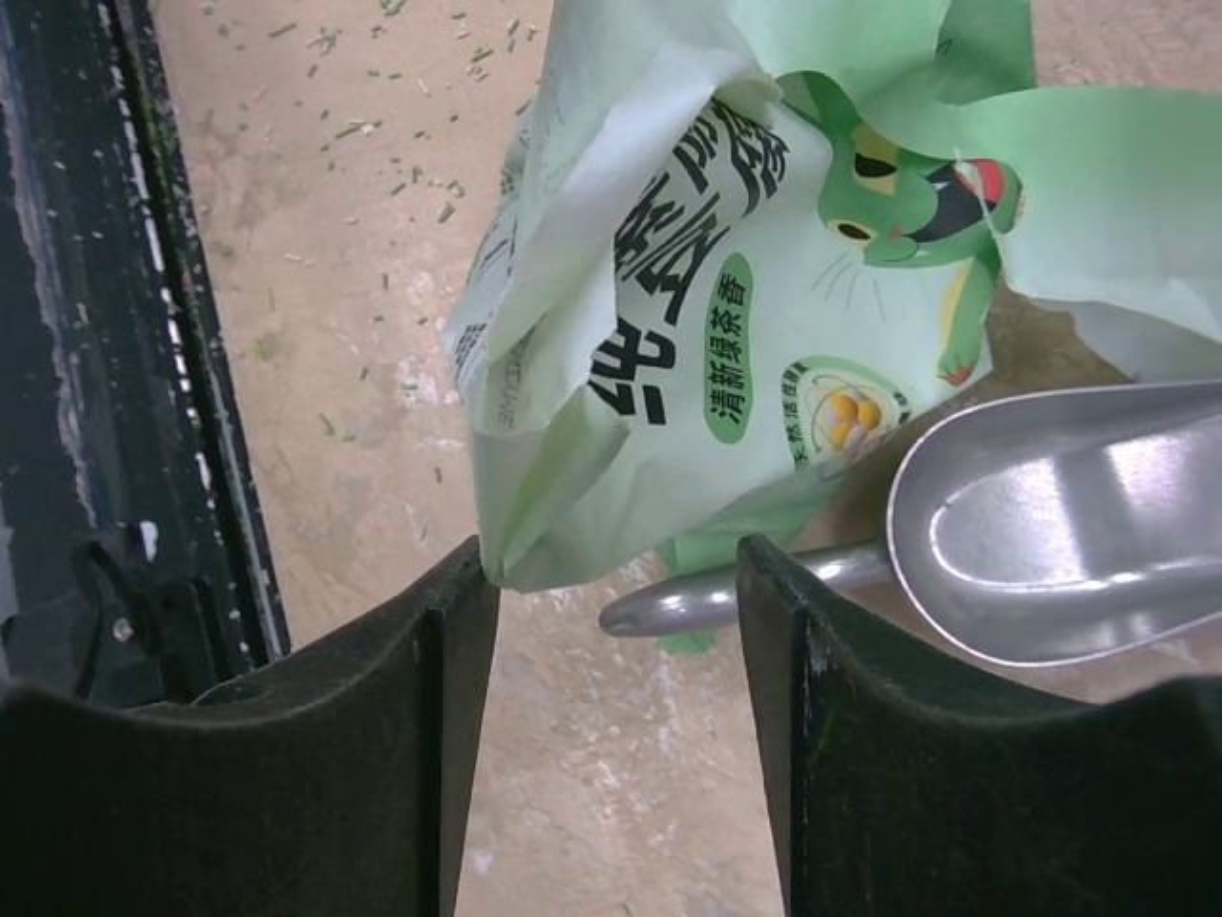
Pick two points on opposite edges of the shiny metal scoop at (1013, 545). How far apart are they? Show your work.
Physical size ≈ 8.3 cm
Opposite edges: (1006, 400), (1020, 665)
Size in the image = sqrt((1020 - 1006)^2 + (665 - 400)^2) = 265 px
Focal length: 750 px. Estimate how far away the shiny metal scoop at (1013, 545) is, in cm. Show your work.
Depth = focal length * physical size / size in the image = 750 * 8.3 / 265 = 23.5 cm
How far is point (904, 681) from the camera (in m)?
0.078
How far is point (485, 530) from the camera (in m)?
0.122
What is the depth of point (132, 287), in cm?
35.9
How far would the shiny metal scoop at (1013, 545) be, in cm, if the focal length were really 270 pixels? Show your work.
Depth = focal length * physical size / size in the image = 270 * 8.3 / 265 = 8.5 cm
